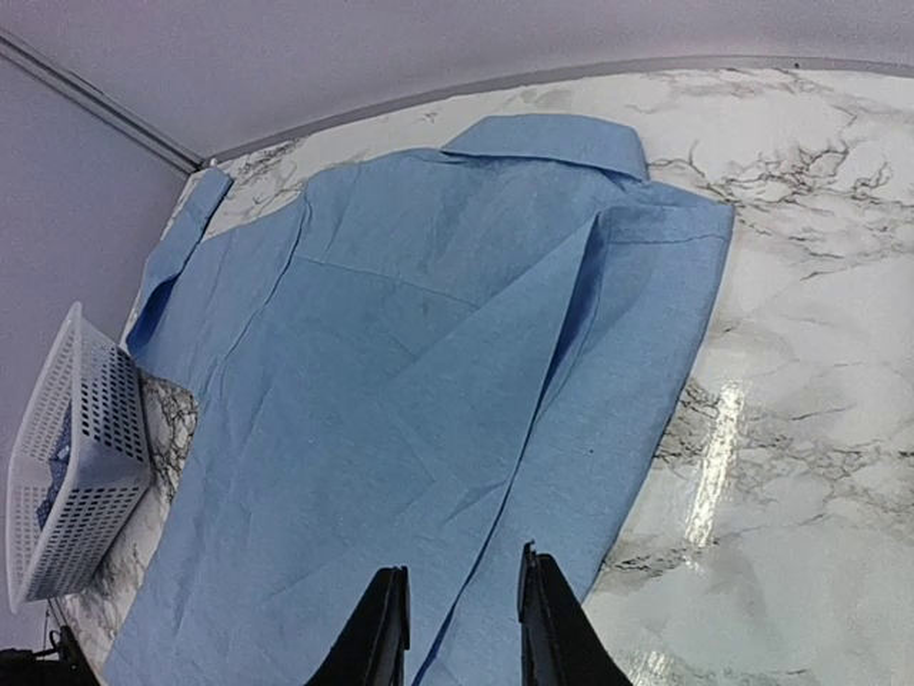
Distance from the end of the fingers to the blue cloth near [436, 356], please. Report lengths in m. 0.178
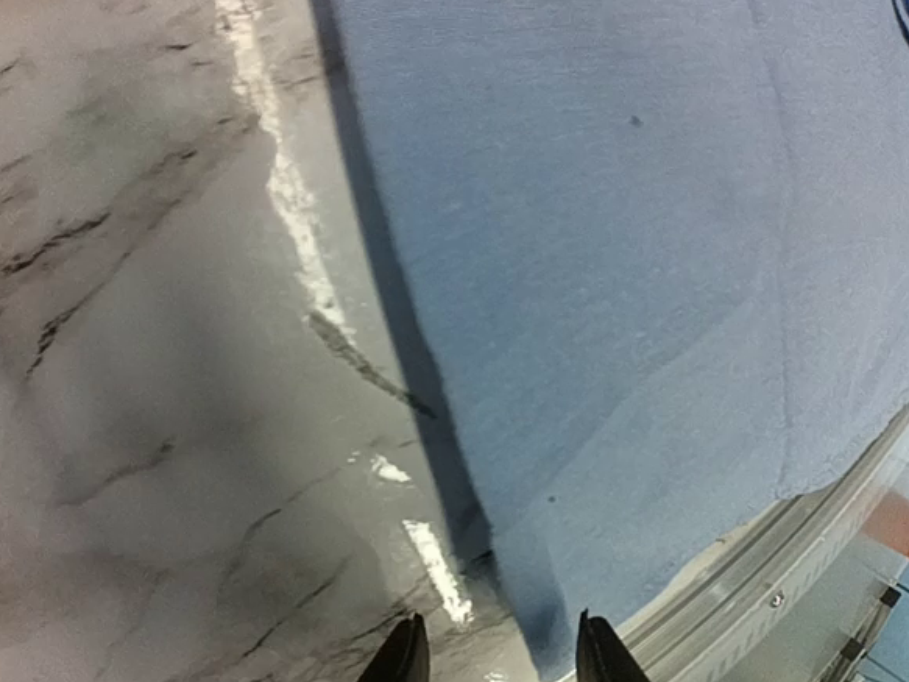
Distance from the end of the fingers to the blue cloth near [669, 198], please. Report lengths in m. 0.093
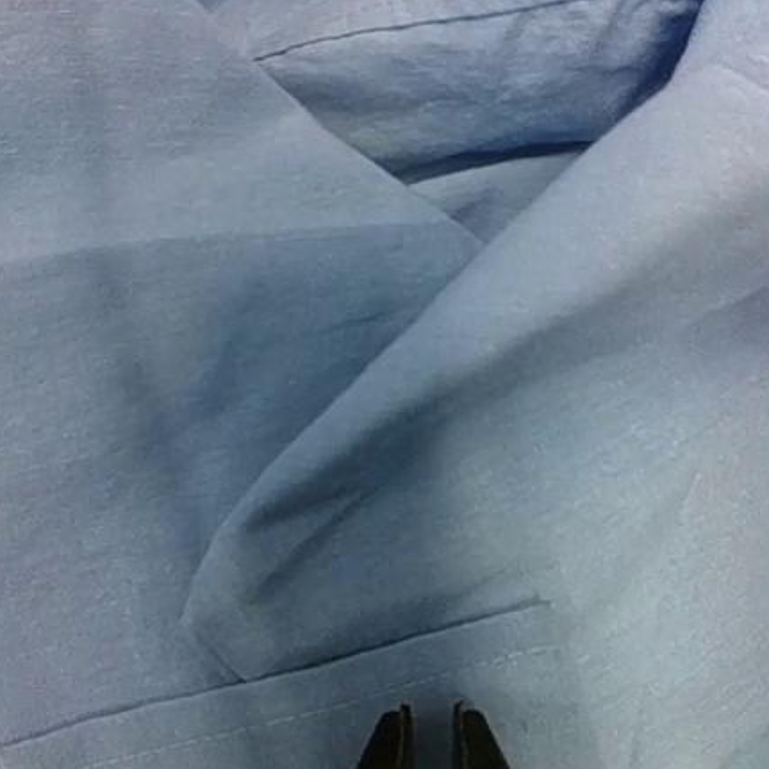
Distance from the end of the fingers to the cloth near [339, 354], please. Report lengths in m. 0.068
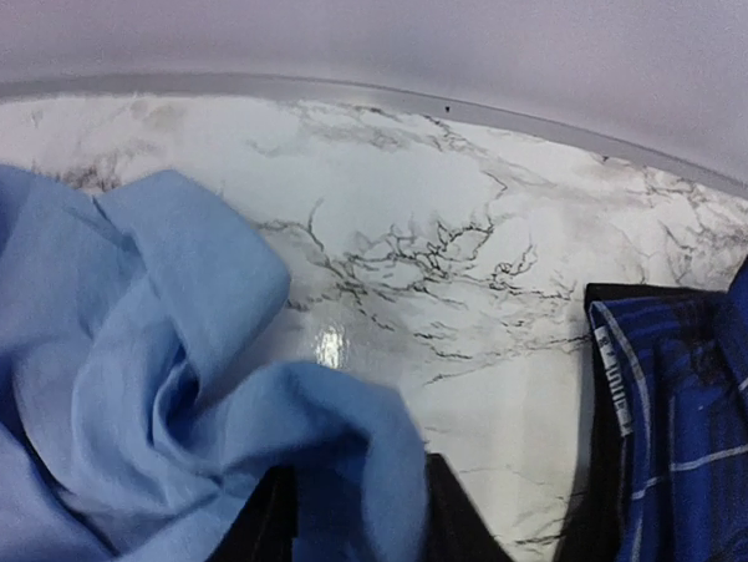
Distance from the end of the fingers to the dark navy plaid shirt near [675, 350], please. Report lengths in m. 0.141
